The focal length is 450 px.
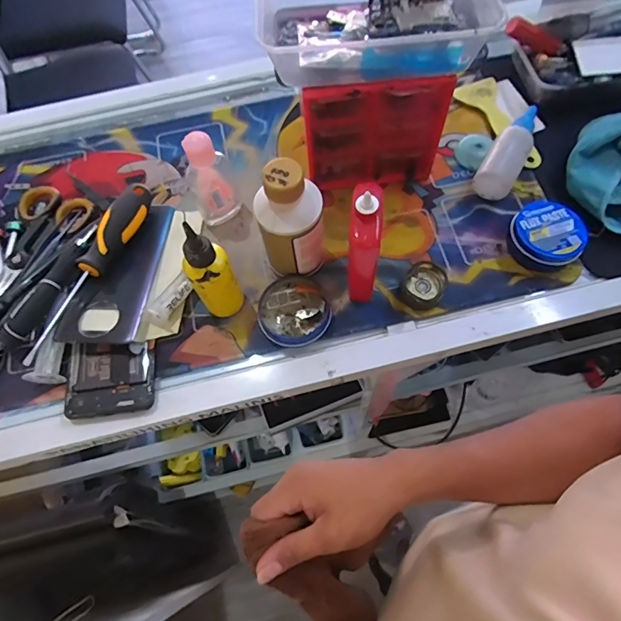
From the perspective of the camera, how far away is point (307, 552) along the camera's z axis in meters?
0.354

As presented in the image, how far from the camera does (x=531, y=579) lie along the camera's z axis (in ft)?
0.793

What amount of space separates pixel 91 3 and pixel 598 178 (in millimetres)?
1655

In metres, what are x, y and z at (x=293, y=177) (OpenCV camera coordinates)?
(-0.013, -0.096, 0.322)

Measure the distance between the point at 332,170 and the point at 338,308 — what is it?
5.75 inches

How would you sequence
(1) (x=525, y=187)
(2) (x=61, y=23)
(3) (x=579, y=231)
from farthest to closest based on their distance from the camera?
(2) (x=61, y=23)
(1) (x=525, y=187)
(3) (x=579, y=231)

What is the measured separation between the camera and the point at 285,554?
35.5 cm

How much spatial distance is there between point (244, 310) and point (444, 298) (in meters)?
0.183

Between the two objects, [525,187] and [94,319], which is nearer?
[94,319]

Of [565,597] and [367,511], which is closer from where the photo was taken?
[565,597]

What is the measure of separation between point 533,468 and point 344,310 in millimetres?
207

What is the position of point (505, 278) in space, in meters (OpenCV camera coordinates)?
(0.180, -0.029, 0.413)

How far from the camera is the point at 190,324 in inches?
16.10

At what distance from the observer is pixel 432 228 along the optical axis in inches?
17.22

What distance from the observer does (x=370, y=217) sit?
1.065 ft

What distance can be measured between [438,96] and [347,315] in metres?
0.196

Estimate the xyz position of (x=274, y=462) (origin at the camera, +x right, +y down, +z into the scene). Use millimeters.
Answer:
(-84, 357, 1047)

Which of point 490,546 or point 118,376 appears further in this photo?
point 118,376

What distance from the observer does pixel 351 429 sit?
106.9 cm

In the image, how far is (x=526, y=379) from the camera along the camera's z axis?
105.7cm

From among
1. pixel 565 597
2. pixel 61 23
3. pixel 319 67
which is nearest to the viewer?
pixel 565 597

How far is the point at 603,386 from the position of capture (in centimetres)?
111.5

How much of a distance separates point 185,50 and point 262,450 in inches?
66.55
